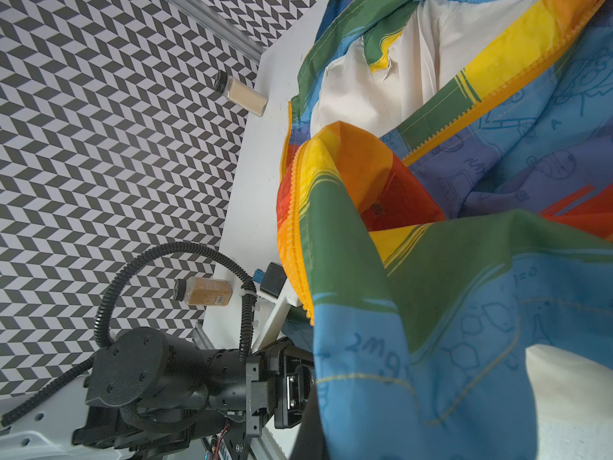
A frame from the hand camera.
pixel (x=215, y=385) vs pixel (x=536, y=80), which is further away -> Pixel (x=215, y=385).
Say which is nearer to the lens: pixel (x=240, y=141) or pixel (x=516, y=176). -> Pixel (x=516, y=176).
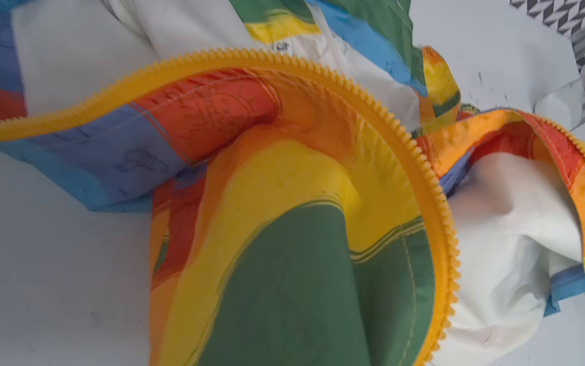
pixel (x=414, y=108) vs pixel (x=129, y=177), which is further away -> Pixel (x=414, y=108).
Say which is nearer to the lens: pixel (x=532, y=191) or pixel (x=27, y=62). -> Pixel (x=532, y=191).
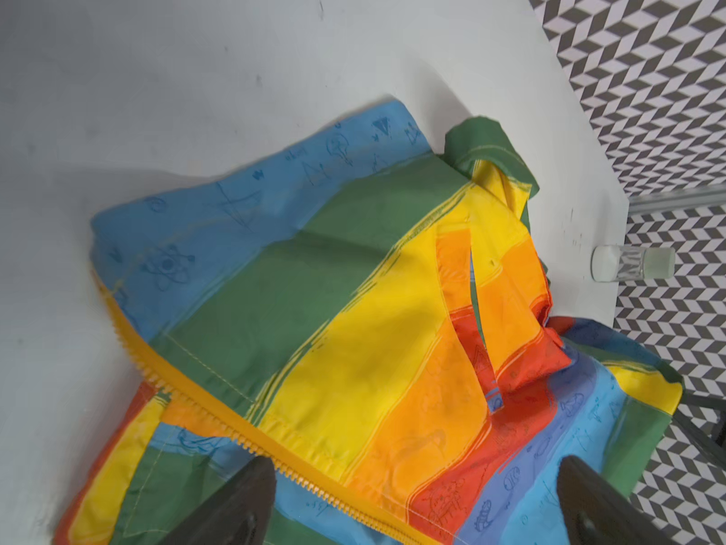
pixel (x=548, y=143) vs pixel (x=255, y=301), which is further away -> Pixel (x=548, y=143).
Say which is nearer to the lens: pixel (x=543, y=153) or pixel (x=360, y=459). -> Pixel (x=360, y=459).
